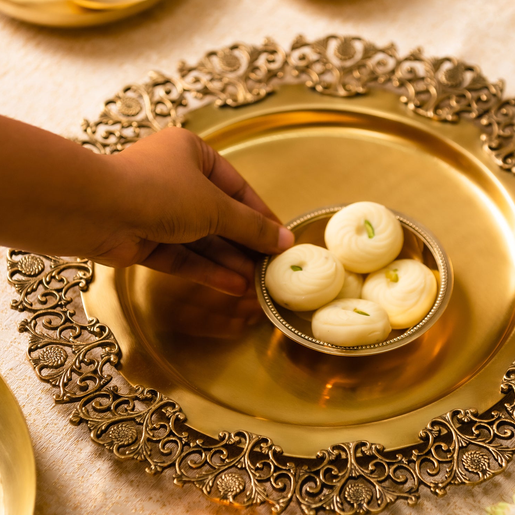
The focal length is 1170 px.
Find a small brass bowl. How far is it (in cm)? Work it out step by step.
Position in the image: (410, 248)
Edge pixels: (257, 297), (452, 271)
Apparent size = √((452 − 257)² + (297 − 271)²) = 197 px
True size ≈ 11.6 cm
Depth = focal length × true size ÷ apparent size = 1170 × 11.6 ÷ 197 = 68.9 cm
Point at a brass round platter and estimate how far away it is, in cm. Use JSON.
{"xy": [338, 401], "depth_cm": 65.5}
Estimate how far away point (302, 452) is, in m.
0.62
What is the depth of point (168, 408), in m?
0.64
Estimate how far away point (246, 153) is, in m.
0.77
